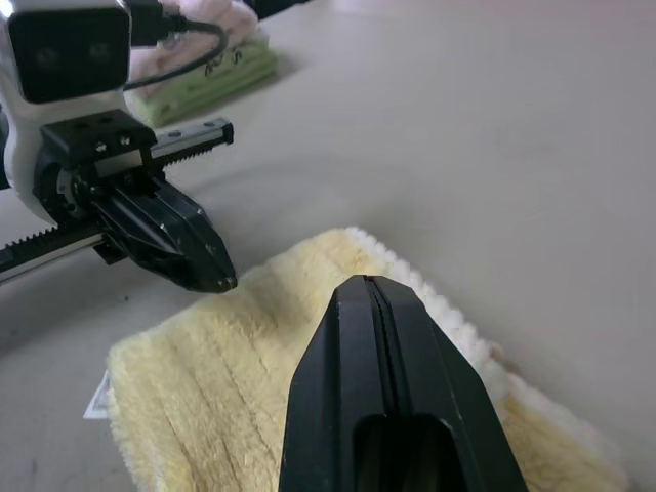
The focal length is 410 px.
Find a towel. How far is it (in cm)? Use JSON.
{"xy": [249, 62], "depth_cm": 41.7}
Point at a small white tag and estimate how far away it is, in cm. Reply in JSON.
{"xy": [96, 410], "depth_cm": 17.7}
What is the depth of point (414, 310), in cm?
7.6
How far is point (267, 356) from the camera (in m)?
0.16
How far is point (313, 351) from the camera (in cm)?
7.0
